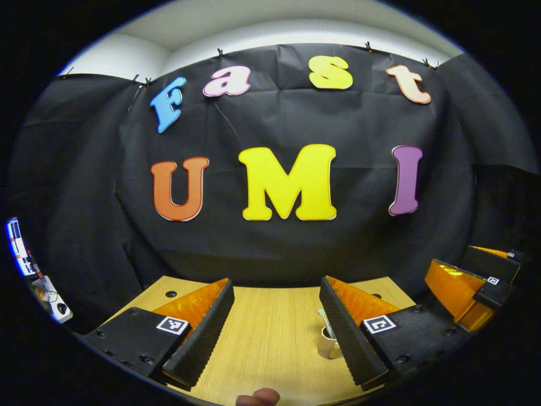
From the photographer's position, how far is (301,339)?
316 mm

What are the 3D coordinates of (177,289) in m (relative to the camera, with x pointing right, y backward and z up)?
(-0.301, -0.455, -0.307)

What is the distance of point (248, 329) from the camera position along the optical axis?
35.9 cm

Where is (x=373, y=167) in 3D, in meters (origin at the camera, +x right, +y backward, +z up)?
(0.229, -0.349, 0.093)

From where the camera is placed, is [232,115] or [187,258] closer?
[232,115]

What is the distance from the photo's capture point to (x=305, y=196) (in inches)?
14.96

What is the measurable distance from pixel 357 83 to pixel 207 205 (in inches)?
19.88

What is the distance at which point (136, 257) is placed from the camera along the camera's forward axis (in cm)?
44.9

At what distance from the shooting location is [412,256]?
376 millimetres

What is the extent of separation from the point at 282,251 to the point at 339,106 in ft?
1.32

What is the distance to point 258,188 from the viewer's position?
38.7 centimetres

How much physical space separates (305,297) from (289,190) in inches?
14.12

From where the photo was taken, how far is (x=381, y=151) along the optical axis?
1.114 ft

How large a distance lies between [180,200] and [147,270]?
1.090 ft

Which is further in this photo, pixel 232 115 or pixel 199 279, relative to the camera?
pixel 199 279

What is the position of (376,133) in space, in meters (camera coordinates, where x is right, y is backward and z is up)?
(0.237, -0.330, 0.180)

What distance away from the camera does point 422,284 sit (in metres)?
0.39

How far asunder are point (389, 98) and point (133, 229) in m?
0.83

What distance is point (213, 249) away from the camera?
0.41 metres

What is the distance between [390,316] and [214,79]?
57.0cm
